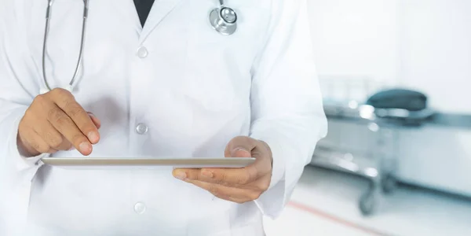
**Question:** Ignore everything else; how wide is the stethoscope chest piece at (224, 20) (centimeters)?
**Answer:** The stethoscope chest piece at (224, 20) measures 4.3 cm across.

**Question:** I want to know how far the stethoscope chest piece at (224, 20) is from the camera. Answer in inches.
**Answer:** The depth of the stethoscope chest piece at (224, 20) is 33.4 in.

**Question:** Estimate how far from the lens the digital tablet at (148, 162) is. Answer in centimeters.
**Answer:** The digital tablet at (148, 162) is at a depth of 65.6 cm.

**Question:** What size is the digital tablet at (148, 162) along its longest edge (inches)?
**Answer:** The longest measurement of the digital tablet at (148, 162) is around 9.2 in.

